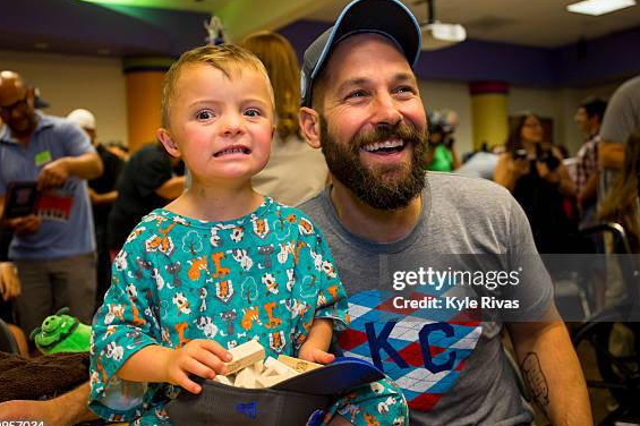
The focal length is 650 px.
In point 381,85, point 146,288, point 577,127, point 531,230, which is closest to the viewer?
point 146,288

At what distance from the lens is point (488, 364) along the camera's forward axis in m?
0.99

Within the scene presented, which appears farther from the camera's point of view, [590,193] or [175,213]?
[590,193]

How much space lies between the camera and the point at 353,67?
966mm

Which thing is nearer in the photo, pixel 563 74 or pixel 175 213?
pixel 175 213

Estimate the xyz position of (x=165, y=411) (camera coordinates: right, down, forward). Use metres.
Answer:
(-0.17, 0.22, 0.73)

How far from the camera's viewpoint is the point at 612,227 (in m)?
1.39

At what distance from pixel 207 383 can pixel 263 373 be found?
60mm

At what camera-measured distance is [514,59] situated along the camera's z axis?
129 centimetres

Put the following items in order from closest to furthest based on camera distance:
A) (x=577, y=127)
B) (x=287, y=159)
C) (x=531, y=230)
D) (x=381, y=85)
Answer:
(x=381, y=85) < (x=531, y=230) < (x=577, y=127) < (x=287, y=159)

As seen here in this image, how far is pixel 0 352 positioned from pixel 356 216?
1.88 ft

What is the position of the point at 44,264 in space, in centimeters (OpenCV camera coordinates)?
(-51, 10, 122)

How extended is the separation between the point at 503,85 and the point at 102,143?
32.5 inches

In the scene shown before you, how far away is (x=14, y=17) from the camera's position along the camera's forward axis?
3.35 ft

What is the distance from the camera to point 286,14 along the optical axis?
1263 mm

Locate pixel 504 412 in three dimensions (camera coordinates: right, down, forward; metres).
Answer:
(0.28, 0.30, 0.99)

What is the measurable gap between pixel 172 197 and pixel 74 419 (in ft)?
1.53

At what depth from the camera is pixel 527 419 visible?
1000mm

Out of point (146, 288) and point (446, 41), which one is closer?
point (146, 288)

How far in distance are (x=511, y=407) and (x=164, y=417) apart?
540mm

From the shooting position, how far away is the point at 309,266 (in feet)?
2.69

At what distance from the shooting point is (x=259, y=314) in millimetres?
771

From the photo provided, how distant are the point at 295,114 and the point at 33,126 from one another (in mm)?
755
